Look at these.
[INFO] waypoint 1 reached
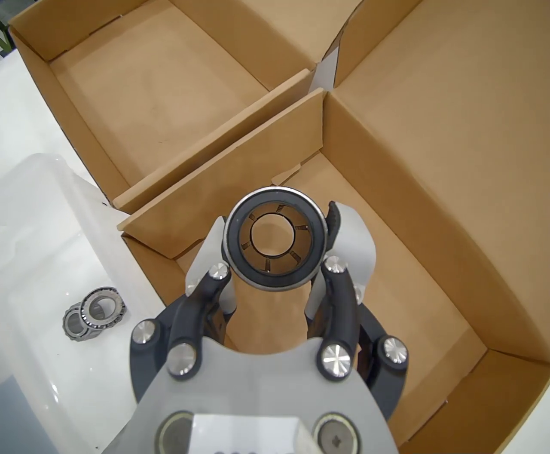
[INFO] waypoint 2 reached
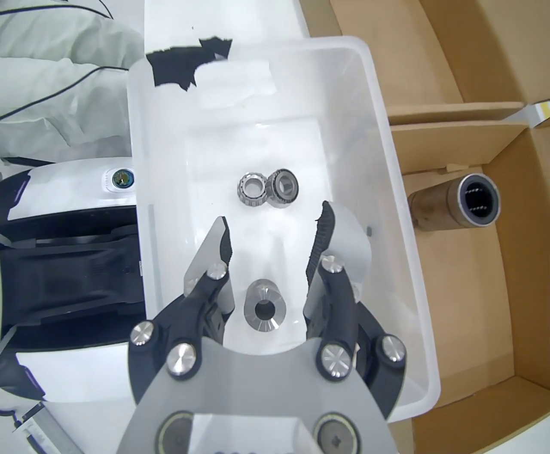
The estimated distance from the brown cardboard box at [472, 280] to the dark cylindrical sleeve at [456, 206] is 13 cm.
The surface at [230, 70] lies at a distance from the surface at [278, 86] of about 5 cm.
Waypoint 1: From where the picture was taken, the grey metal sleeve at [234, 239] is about 11 cm away.
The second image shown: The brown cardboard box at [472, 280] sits 24 cm from the camera.
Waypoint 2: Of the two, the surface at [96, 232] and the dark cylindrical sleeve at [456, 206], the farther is the surface at [96, 232].
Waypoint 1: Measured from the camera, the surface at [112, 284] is 21 cm away.
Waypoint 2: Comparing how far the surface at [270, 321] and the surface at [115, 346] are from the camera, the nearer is the surface at [270, 321].
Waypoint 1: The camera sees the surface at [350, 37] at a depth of 13 cm.
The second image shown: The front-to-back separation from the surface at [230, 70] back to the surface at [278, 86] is 3 cm.
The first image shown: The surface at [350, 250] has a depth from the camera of 9 cm.
